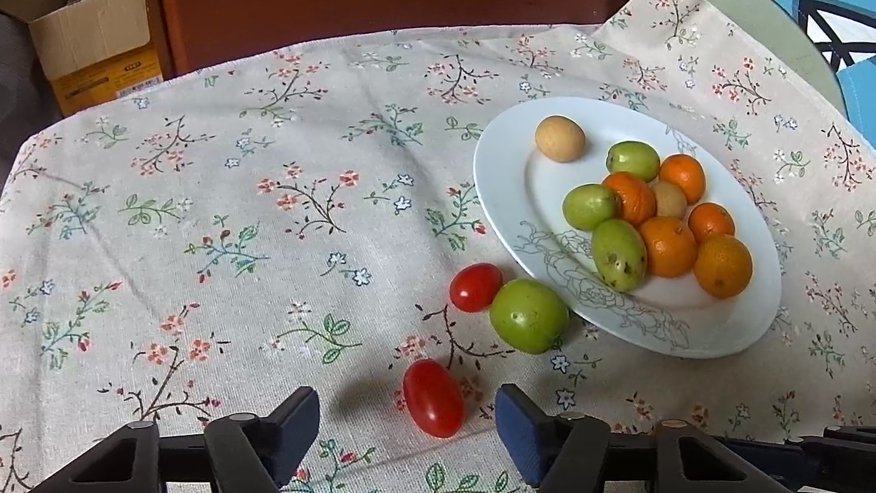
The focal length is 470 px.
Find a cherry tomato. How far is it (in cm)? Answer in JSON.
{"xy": [433, 397], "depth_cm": 16.7}
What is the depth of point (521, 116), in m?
0.282
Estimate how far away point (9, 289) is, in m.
0.184
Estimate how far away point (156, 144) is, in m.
0.261
